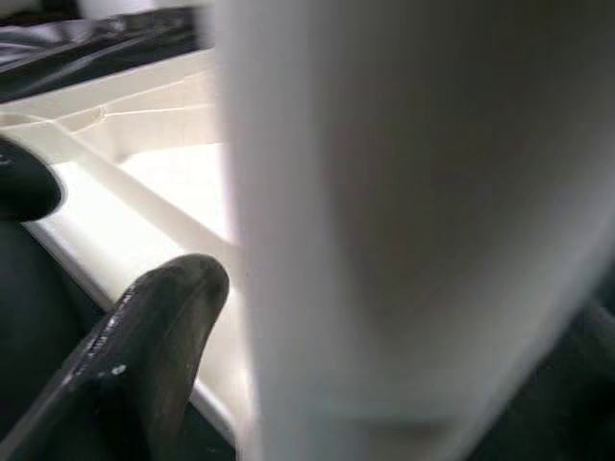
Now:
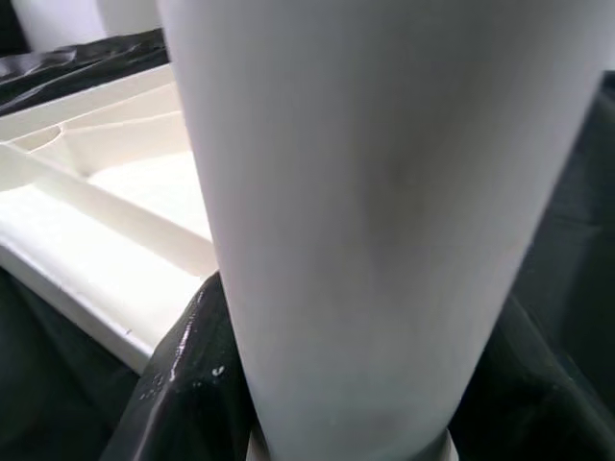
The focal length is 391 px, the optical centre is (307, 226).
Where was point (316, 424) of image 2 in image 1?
out of view
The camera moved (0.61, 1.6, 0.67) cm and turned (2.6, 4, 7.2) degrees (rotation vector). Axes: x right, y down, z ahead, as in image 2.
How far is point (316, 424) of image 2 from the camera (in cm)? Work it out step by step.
Same point in image 1: out of view, so can't triangulate
Depth by eye ~ 5.8 cm
